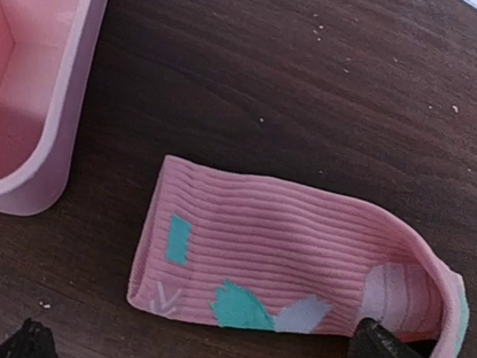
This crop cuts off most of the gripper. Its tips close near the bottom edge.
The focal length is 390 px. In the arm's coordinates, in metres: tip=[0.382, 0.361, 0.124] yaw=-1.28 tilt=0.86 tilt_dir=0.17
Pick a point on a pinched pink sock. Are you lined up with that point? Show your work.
Pinched pink sock: at (241, 250)
Going straight down, the gripper lands at: (173, 328)
Offset right in the image ≈ 0.035 m
Offset up in the image ≈ 0.041 m
Image right, in the arm's axes = (cos(yaw), sin(yaw)) = (cos(-1.28), sin(-1.28)) = (0.287, -0.958)
Image up, in the arm's axes = (-sin(yaw), cos(yaw)) = (0.958, 0.287)
Move = offset right × image right + offset up × image up = 0.035 × (0.287, -0.958) + 0.041 × (0.958, 0.287) = (0.049, -0.022) m
Target = tip + move = (0.382, 0.361) + (0.049, -0.022) = (0.431, 0.339) m
Length of the move = √(0.049² + (-0.022)²) = 0.054 m
Lined up (within 0.02 m)? 0.054 ≥ 0.02, so no
